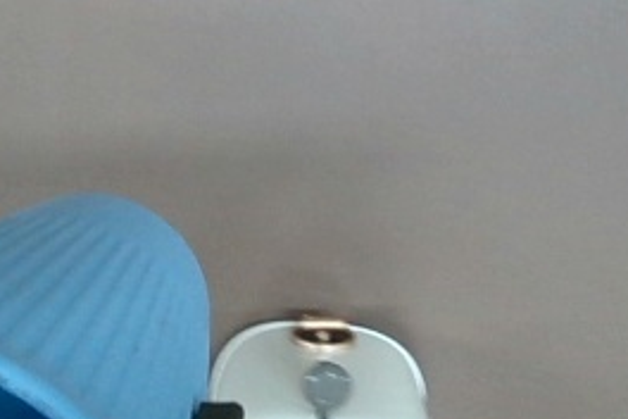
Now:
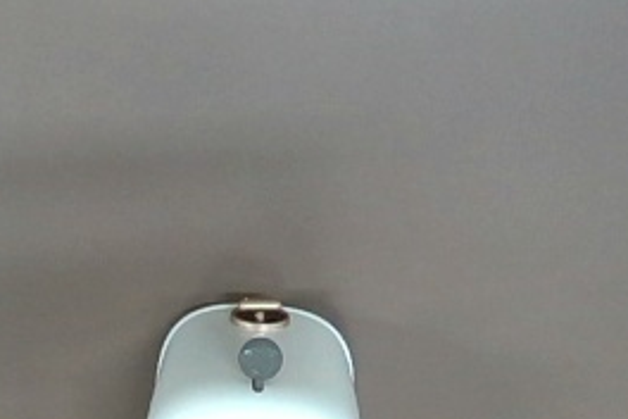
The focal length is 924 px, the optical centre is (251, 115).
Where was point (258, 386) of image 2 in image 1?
[324, 417]
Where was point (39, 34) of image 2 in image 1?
[84, 30]
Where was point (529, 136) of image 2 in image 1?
[618, 139]
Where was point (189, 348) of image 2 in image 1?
[247, 371]
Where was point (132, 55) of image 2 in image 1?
[183, 52]
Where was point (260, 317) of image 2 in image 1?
[323, 337]
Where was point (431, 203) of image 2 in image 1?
[509, 212]
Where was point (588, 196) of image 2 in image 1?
out of view
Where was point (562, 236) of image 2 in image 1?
out of view
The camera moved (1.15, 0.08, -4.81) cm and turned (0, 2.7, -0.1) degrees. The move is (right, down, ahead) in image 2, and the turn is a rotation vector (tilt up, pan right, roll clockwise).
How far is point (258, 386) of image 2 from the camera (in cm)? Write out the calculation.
Same point in image 1: (324, 417)
Lens distortion: small
Without the rotation = (324, 417) rotated by (0, -2.7, 0.1) degrees = (280, 416)
Disparity in y = 416 - 386 = 30 px
Pixels from centre = 416 - 115 = 301 px
Depth = (focal length × move down - pixels from centre × move ahead) / disparity = (924 × 0.08 - 301 × (-4.81)) / 30 = (73.92 - (-1447.81)) / 30 = 1521.73 / 30 = 50.7 cm
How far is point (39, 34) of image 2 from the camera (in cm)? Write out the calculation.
Same point in image 1: (84, 30)
Lens distortion: small
Without the rotation = (84, 30) rotated by (0, -2.7, 0.1) degrees = (39, 29)
Disparity in y = 29 - 34 = -5 px, too small to triangulate
Depth ≈ 64.0 cm
